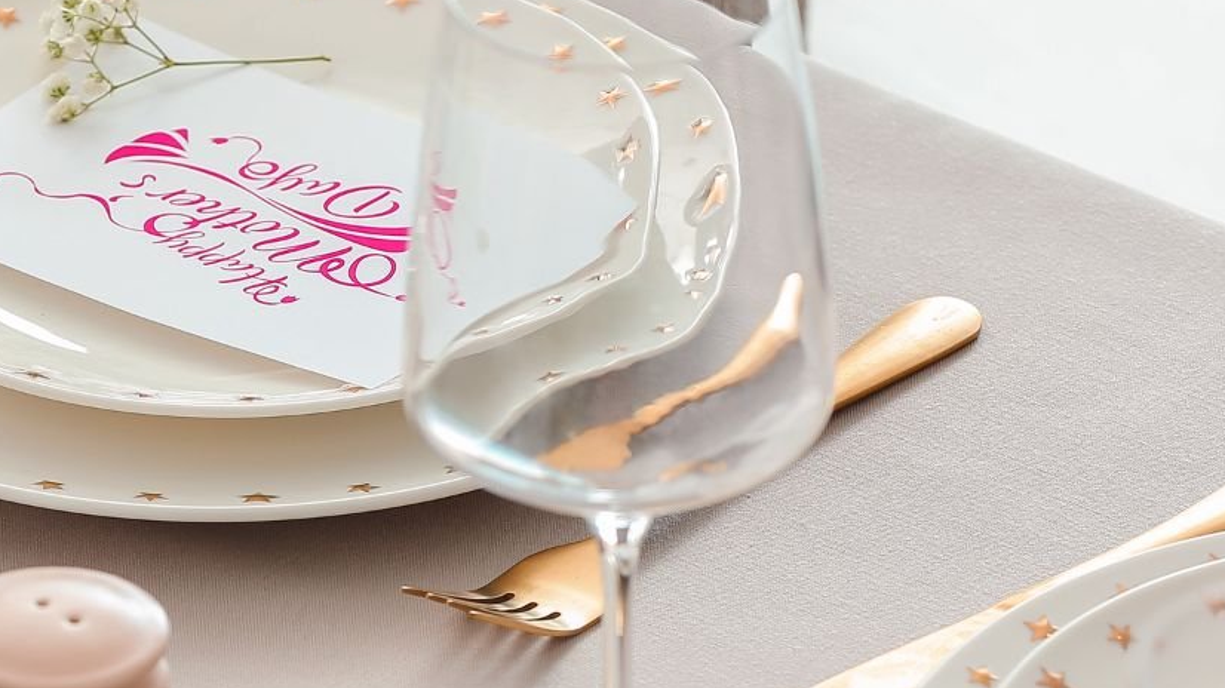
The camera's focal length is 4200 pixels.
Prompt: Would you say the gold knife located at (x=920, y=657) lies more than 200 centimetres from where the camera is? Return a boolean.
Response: false

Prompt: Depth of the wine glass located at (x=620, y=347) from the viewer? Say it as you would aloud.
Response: eighty-five centimetres

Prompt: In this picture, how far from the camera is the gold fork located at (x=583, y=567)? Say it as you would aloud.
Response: one hundred centimetres

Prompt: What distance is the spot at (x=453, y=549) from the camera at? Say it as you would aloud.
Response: one hundred one centimetres

